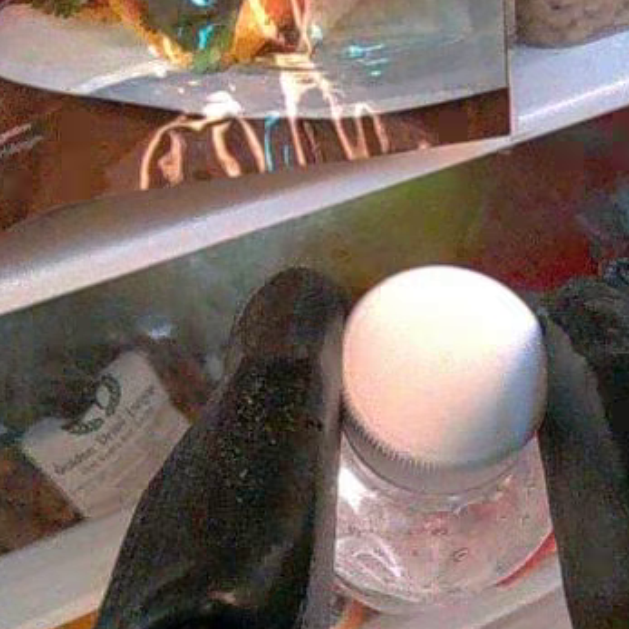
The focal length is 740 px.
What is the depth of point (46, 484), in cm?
22.7
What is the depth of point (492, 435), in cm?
8.6
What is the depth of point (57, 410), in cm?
23.5
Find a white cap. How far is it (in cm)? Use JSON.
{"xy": [443, 368], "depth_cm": 9.0}
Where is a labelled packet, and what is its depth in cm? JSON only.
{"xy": [100, 432], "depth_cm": 23.1}
